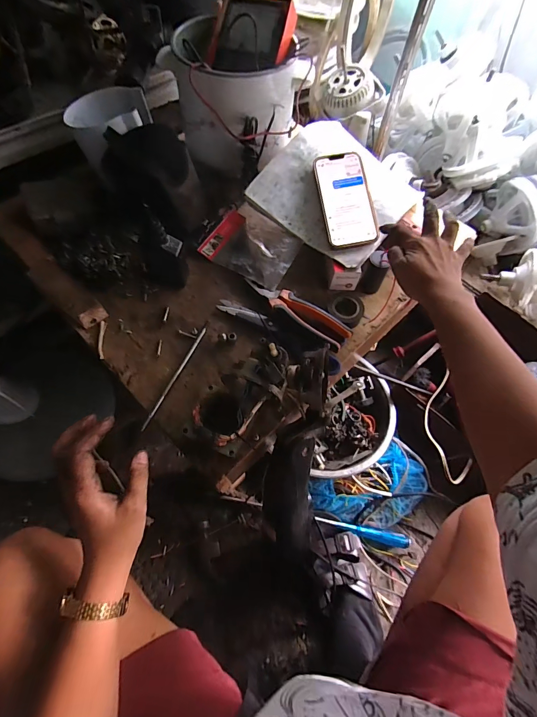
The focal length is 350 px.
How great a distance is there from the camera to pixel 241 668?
23.44 inches

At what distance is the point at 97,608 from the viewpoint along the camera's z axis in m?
0.308

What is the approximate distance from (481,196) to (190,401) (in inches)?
30.82

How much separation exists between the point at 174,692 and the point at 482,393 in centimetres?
45.7

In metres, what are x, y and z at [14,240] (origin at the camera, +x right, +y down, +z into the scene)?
(-0.398, -0.184, 0.544)

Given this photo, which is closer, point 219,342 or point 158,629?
point 158,629

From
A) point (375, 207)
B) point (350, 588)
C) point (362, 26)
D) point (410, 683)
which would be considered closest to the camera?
point (410, 683)

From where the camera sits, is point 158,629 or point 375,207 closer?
point 158,629

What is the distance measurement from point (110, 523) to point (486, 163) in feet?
2.987

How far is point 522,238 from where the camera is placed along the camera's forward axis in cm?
76.5

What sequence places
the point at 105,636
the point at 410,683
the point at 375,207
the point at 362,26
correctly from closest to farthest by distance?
the point at 105,636, the point at 410,683, the point at 375,207, the point at 362,26

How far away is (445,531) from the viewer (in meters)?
0.499

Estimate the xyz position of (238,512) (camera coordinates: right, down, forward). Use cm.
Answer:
(-6.0, 31.1, 70.2)

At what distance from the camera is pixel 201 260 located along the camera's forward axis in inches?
23.20

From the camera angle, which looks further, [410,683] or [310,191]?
[310,191]

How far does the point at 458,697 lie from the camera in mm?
360

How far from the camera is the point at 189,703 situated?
0.379 metres

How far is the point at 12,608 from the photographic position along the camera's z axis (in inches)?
13.40

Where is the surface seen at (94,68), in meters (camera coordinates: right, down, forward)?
(-0.323, -0.539, 0.645)

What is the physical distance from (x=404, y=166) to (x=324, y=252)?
434 millimetres

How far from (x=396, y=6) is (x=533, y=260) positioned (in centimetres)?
79.9

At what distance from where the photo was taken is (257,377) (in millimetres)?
406

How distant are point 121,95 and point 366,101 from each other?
53.9 centimetres
